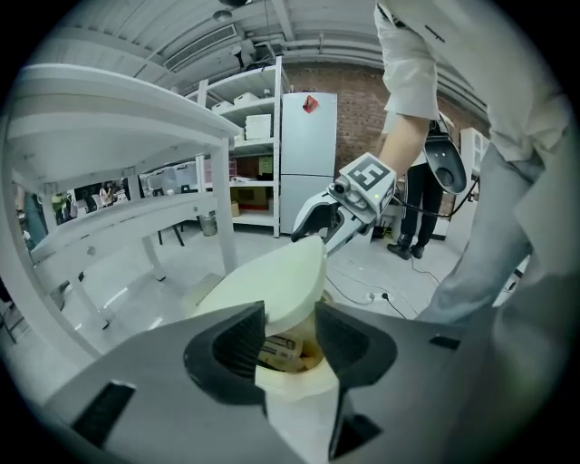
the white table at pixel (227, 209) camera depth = 44 cm
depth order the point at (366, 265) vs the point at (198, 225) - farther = the point at (198, 225)
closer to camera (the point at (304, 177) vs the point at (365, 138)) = the point at (304, 177)
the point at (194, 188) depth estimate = 156 cm
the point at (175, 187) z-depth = 145 cm
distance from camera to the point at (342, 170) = 22 cm
